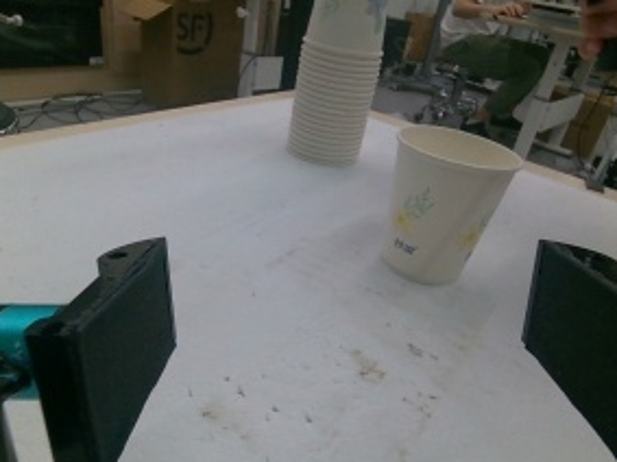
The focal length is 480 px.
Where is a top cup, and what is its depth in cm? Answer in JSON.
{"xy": [356, 31], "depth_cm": 38.4}
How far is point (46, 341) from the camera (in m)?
0.065
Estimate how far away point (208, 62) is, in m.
2.467
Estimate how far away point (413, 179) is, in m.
0.263
